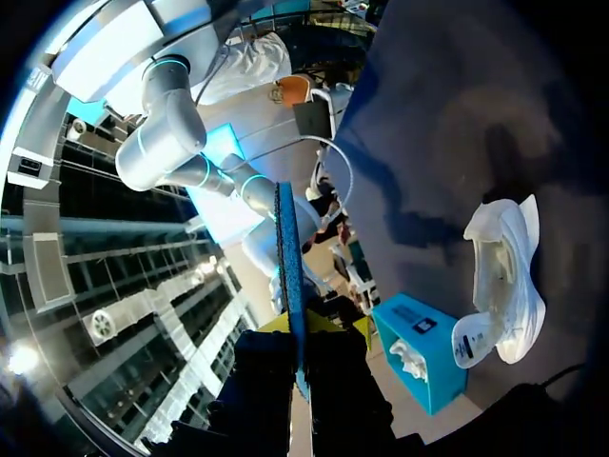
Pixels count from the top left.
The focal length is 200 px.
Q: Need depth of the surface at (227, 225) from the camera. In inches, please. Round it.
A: 74 in
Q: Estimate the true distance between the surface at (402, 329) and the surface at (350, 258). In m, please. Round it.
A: 1.50 m
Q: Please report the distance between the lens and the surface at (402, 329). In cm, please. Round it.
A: 46 cm
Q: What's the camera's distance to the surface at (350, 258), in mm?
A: 1950 mm
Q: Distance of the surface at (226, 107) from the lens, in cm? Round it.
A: 193 cm
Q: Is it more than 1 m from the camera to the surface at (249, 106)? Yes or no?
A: yes
